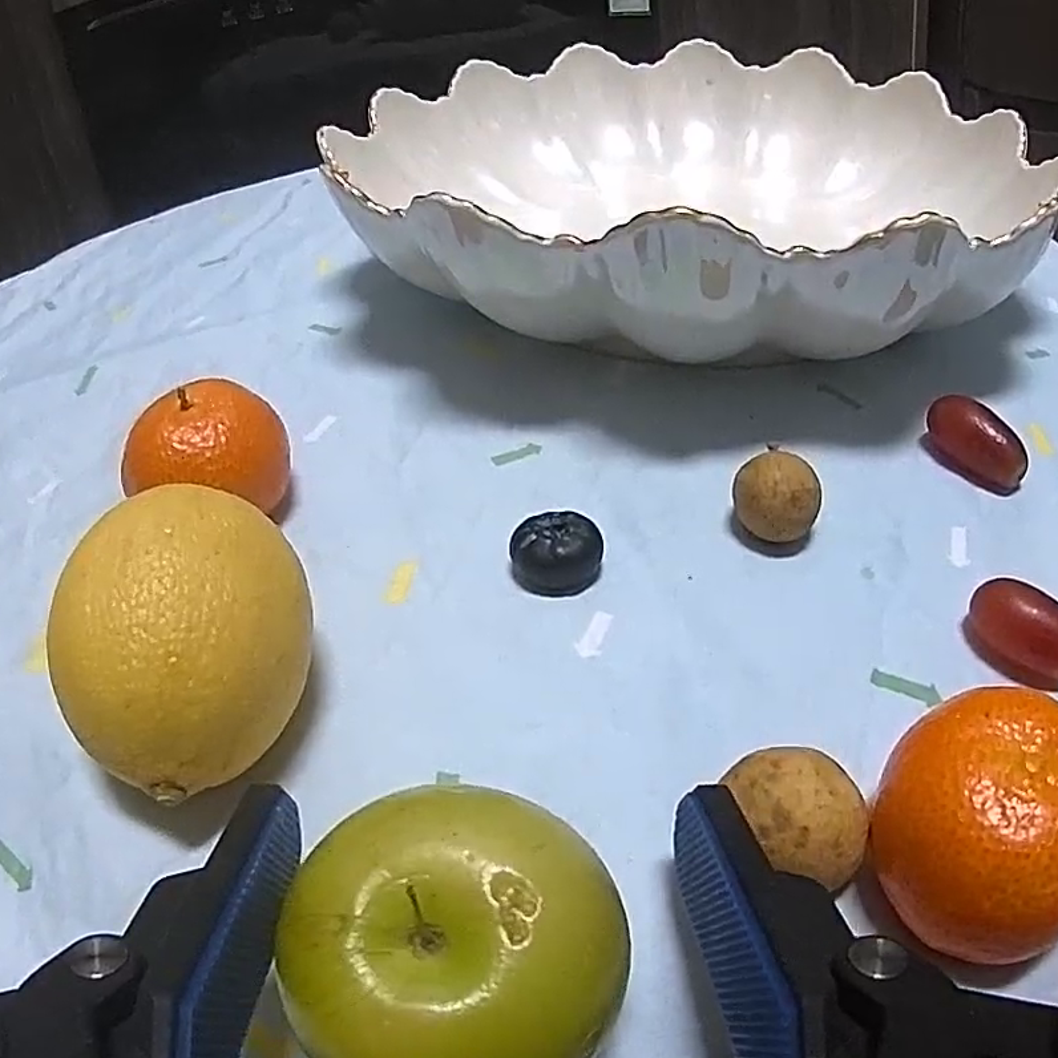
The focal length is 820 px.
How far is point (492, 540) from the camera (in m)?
0.202
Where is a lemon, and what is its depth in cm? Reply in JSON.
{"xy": [181, 604], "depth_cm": 13.1}
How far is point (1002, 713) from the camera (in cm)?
10.9
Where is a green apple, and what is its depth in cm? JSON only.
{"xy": [455, 933], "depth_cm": 9.2}
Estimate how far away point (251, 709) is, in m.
0.139
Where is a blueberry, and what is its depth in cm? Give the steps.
Pixel: (558, 549)
Opposite edges: (509, 552), (602, 552)
Size in pixels = 602 - 509 = 93 px
True size ≈ 2.1 cm
Distance = focal length × true size / size in pixels = 820 × 2.1 / 93 = 18.5 cm
